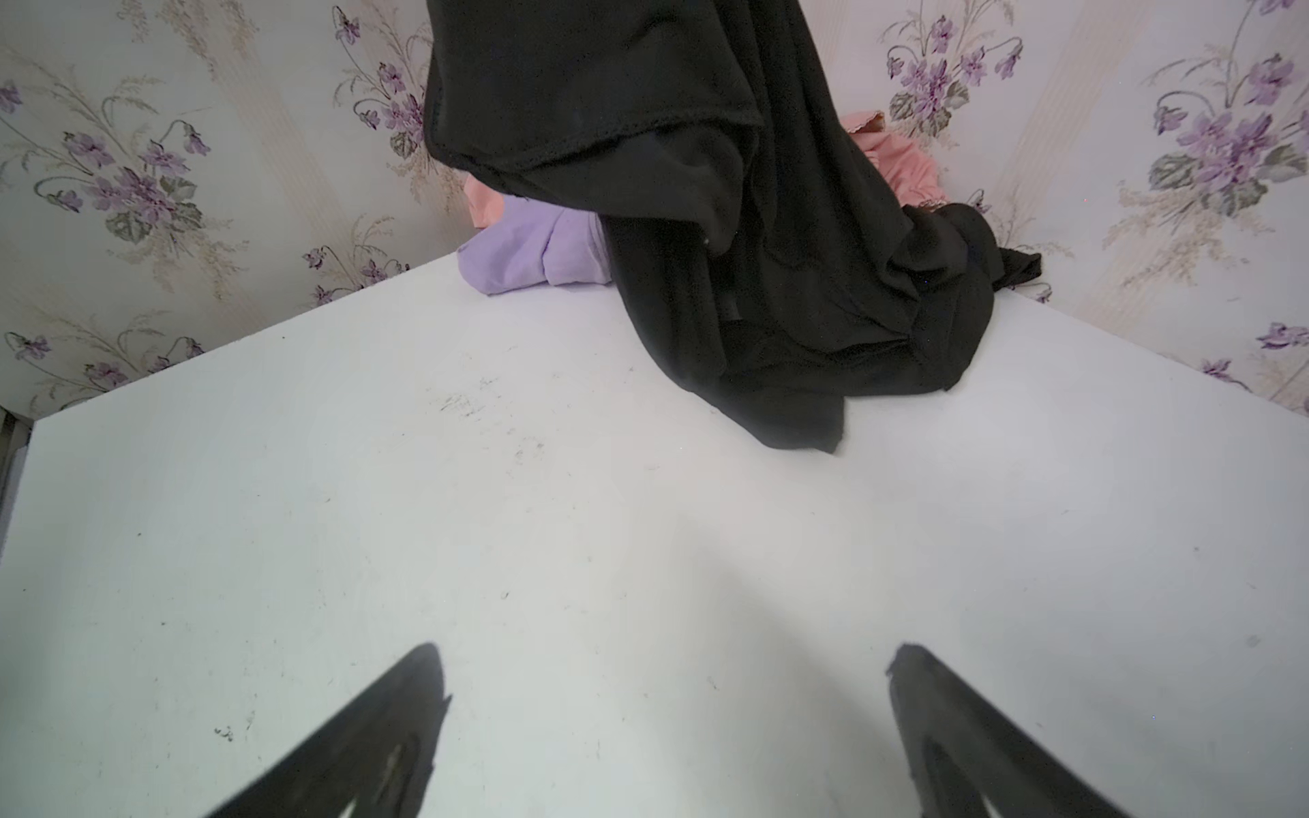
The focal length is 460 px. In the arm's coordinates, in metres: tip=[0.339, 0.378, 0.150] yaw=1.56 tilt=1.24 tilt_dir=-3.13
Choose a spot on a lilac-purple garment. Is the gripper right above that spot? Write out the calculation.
Lilac-purple garment: pixel (543, 245)
Where the gripper would land: (680, 779)
Gap right in the image: about -0.111 m
Gap up in the image: about 0.366 m
Image right, in the arm's axes = (cos(yaw), sin(yaw)) = (cos(1.56), sin(1.56)) = (0.011, 1.000)
Image up, in the arm's axes = (-sin(yaw), cos(yaw)) = (-1.000, 0.011)
Move = gap right * image right + gap up * image up = -0.111 * (0.011, 1.000) + 0.366 * (-1.000, 0.011) = (-0.367, -0.107) m
Goal = tip + move = (0.339, 0.378) + (-0.367, -0.107) = (-0.028, 0.271) m
Distance to move = sqrt((-0.367)^2 + (-0.107)^2) = 0.382 m
Lined up (within 0.02 m)? 0.382 >= 0.02, so no
